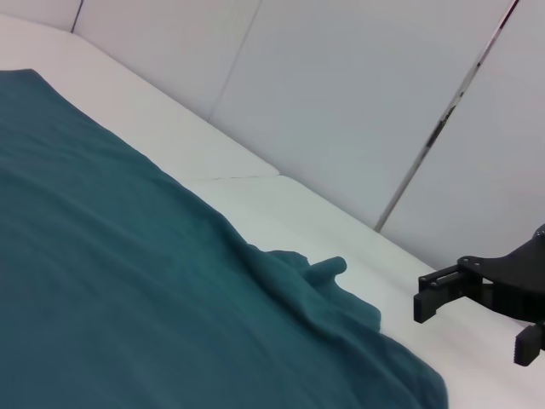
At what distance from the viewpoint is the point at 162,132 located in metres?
0.804

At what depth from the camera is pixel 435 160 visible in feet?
2.603

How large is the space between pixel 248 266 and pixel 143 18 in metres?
0.736

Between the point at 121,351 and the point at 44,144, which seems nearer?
the point at 121,351

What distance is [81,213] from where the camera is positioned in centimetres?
46.3

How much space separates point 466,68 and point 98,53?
723 mm

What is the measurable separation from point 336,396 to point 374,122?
1.747 feet

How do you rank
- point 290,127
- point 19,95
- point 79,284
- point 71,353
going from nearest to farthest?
point 71,353 < point 79,284 < point 19,95 < point 290,127

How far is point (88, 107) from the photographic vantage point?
2.439 feet

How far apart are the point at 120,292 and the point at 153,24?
793 millimetres

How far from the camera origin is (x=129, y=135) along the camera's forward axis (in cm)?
72.1

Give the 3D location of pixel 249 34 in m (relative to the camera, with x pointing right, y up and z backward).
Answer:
(-0.030, 0.313, -0.939)

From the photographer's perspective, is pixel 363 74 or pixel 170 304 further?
pixel 363 74

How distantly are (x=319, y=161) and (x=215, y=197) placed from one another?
11.35 inches

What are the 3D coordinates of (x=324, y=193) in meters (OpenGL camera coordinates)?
(0.101, 0.025, -0.901)

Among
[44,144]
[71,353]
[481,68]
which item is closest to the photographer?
[71,353]

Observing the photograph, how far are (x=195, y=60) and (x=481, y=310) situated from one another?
0.670 metres

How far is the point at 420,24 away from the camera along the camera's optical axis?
78.0 cm

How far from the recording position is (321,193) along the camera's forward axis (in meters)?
0.904

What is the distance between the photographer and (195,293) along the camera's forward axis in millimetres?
433

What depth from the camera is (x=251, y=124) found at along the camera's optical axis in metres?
0.960

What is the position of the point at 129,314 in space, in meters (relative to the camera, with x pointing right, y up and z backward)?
(-0.097, -0.075, -0.368)

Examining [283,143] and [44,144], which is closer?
[44,144]
